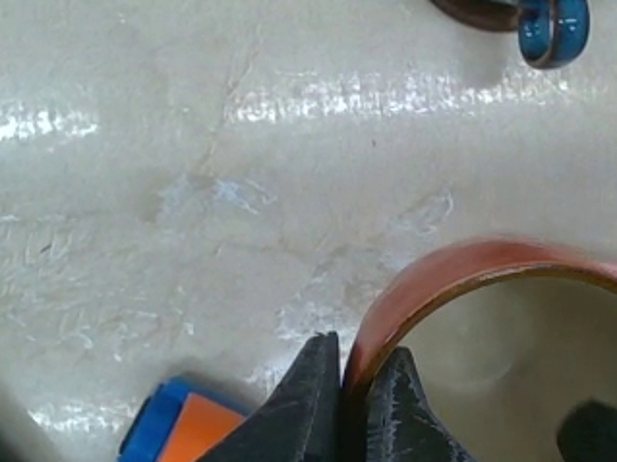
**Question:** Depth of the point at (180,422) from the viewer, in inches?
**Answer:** 11.0 inches

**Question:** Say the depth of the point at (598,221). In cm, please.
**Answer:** 32.0 centimeters

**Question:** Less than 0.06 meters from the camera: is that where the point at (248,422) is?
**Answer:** Nope

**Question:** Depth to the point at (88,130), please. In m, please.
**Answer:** 0.305 meters

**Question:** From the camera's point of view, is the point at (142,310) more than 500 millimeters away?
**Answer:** Nope

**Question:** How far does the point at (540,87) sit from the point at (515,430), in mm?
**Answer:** 194 millimeters

